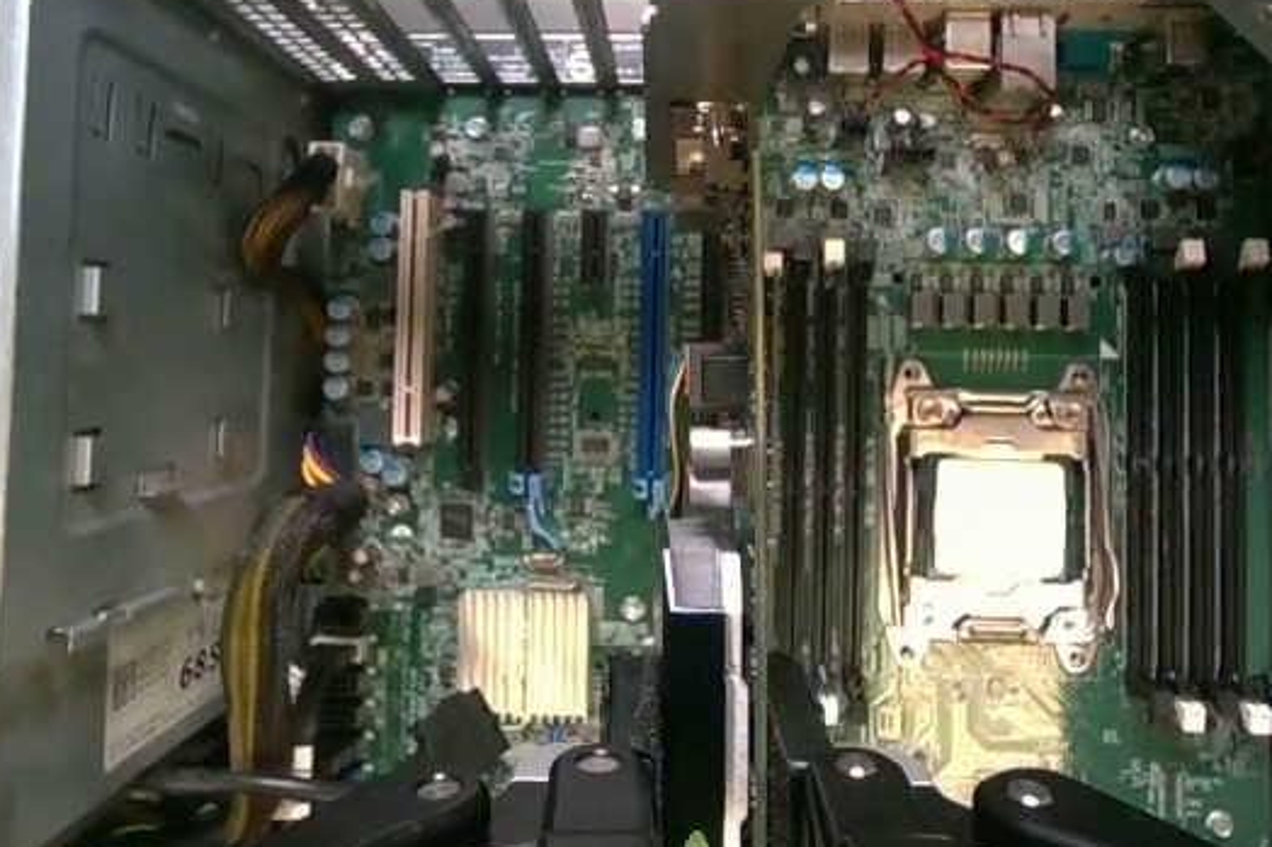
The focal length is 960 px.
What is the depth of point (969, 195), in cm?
32.7
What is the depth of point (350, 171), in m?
0.319
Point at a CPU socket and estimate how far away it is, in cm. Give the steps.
Location: (1001, 556)
Endpoints: (999, 640), (1004, 393)
Apparent size = sqrt((1004 - 999)**2 + (640 - 393)**2) = 247 px
Physical size ~ 8.2 cm
Depth = focal length * physical size / apparent size = 960 * 8.2 / 247 = 31.9 cm
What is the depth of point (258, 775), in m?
0.249
